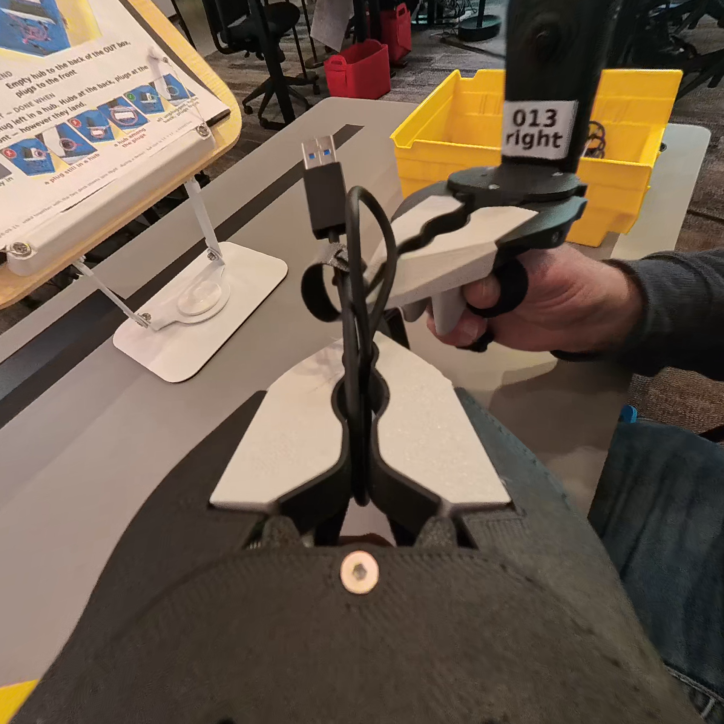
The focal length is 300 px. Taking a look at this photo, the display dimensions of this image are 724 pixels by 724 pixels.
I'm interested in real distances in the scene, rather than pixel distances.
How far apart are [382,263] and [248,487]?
0.331ft

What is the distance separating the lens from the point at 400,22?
2559mm

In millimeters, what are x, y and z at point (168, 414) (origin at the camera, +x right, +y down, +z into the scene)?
(-220, 60, 345)

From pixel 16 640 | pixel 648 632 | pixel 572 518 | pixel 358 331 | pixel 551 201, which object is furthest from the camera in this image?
pixel 16 640

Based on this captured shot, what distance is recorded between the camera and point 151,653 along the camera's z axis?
0.041m

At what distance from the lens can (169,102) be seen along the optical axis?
299 mm

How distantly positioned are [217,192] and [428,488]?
709mm

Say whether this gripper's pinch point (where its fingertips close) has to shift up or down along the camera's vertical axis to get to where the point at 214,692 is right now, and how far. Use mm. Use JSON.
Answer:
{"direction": "down", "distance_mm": 52}

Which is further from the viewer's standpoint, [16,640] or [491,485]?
[16,640]

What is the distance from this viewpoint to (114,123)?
0.276 m

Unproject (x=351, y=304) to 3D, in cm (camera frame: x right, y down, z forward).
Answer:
(-0.4, -2.1, 10.8)

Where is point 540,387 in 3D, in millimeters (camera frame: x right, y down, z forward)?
(173, 25, 295)

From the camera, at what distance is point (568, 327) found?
0.678 feet

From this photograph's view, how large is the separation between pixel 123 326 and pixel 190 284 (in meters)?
0.107

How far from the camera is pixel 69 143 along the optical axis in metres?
0.259

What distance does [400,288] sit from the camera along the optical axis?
0.410ft

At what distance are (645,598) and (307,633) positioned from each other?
0.317 m

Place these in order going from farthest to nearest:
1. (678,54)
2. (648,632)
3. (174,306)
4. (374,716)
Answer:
(678,54), (174,306), (648,632), (374,716)

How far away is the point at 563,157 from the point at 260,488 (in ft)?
0.759

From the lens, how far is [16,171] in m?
0.241

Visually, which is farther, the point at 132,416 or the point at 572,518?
the point at 132,416

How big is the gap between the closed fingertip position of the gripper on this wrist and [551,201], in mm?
124

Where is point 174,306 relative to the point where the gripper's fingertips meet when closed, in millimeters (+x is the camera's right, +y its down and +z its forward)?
(-265, -68, 286)

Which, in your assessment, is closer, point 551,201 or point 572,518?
point 572,518

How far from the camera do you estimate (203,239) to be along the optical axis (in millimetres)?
519

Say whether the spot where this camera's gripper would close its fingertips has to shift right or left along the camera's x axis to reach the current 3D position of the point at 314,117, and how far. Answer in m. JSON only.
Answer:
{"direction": "left", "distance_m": 0.111}

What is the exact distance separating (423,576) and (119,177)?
36.7cm
